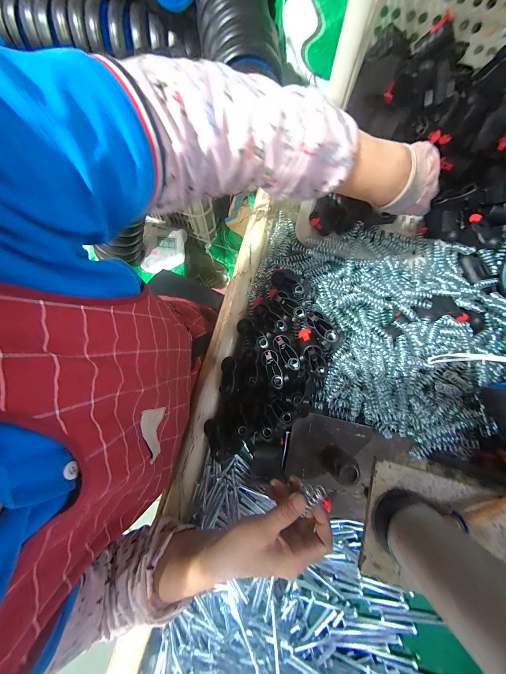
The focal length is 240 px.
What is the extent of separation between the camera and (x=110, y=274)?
22.4 cm

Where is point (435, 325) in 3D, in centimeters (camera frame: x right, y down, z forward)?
(29.9, -1.9, 39.3)

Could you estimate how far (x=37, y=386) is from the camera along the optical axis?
0.160 metres

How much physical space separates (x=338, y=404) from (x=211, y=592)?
330 mm

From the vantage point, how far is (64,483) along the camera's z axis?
172 millimetres

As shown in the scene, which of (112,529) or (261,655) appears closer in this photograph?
(112,529)

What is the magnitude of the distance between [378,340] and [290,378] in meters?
0.166

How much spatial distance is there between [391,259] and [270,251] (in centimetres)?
22.3

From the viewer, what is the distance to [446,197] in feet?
1.426

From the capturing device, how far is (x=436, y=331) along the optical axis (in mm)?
391

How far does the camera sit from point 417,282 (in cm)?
43.1

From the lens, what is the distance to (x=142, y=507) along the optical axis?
31.9 cm

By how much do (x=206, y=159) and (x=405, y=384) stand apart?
405mm

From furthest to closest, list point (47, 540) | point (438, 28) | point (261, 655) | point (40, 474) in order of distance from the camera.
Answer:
point (438, 28) > point (261, 655) > point (47, 540) > point (40, 474)

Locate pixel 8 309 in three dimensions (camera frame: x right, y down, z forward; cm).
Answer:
(-15.3, -1.7, 15.0)

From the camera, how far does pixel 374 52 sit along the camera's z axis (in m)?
0.383

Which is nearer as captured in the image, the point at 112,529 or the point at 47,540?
the point at 47,540

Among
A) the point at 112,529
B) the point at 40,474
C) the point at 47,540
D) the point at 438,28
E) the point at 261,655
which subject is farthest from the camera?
the point at 438,28

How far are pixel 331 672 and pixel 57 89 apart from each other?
64.7 cm

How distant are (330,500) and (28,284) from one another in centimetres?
44.1

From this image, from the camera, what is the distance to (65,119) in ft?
0.453

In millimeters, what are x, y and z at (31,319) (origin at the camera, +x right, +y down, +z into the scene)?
(-150, -12, 162)

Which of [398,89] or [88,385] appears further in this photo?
[398,89]
